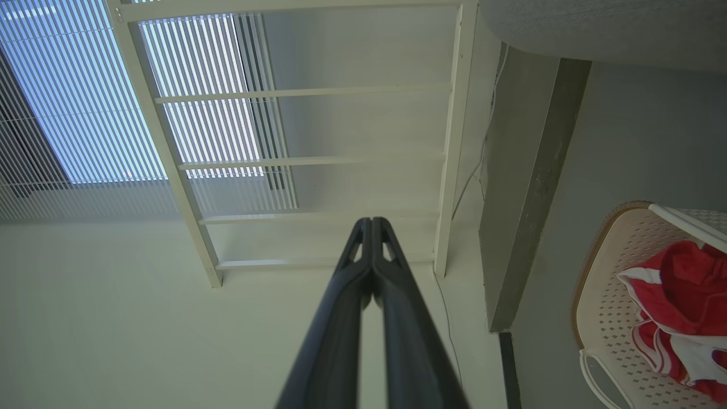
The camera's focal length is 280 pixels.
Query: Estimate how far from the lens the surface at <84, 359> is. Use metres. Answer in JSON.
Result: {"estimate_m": 1.033}
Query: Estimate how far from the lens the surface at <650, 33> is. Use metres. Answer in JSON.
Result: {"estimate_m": 0.172}
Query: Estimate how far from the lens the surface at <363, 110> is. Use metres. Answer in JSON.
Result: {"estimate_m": 1.024}
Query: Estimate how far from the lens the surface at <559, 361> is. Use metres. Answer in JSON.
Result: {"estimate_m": 0.730}
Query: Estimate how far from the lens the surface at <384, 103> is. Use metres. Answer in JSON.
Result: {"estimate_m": 1.015}
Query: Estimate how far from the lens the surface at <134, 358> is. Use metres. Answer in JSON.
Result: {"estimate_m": 1.030}
